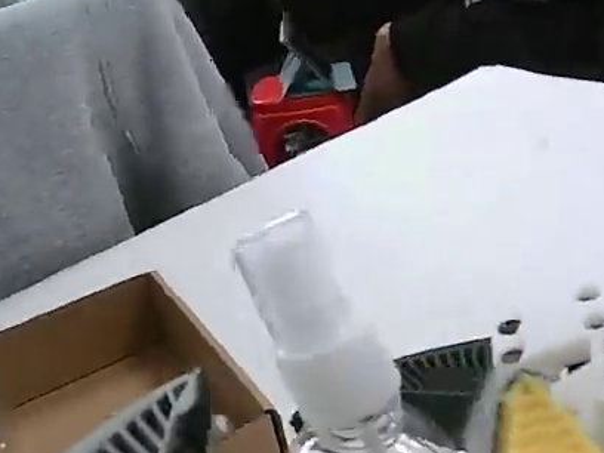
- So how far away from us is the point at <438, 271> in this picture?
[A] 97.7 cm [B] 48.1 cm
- [B] 48.1 cm
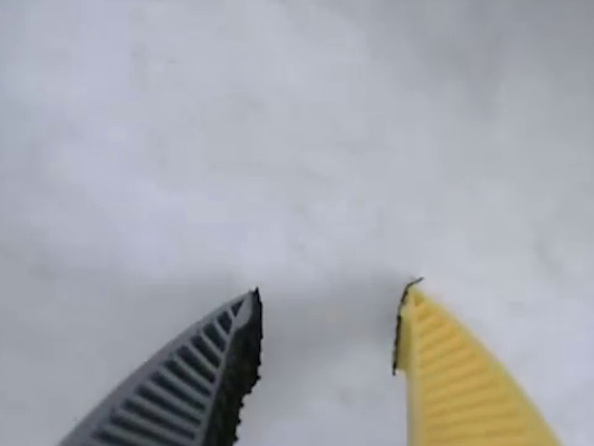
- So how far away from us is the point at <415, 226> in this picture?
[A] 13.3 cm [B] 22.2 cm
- [A] 13.3 cm
